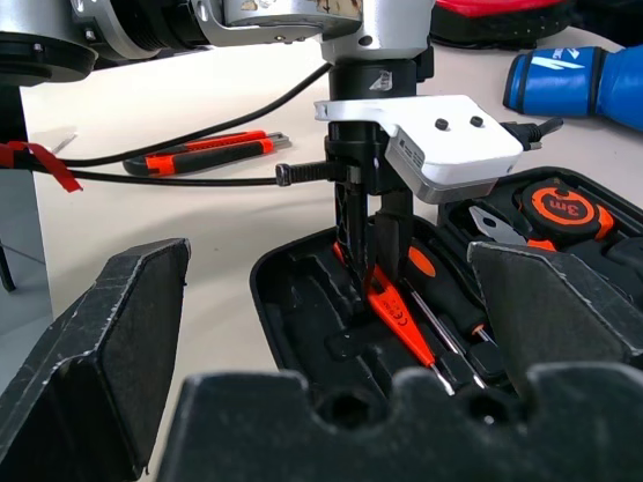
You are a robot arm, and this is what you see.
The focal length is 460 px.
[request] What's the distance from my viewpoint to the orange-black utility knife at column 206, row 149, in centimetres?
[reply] Somewhere near 41.5 centimetres.
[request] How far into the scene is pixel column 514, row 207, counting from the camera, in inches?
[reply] Approximately 13.6 inches.
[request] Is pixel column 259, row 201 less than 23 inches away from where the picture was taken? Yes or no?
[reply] yes
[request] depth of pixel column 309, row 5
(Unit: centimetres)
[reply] Its depth is about 18.2 centimetres.
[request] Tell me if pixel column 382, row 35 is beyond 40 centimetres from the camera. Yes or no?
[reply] no
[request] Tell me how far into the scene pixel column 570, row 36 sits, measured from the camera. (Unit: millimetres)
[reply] I'd estimate 644 millimetres.
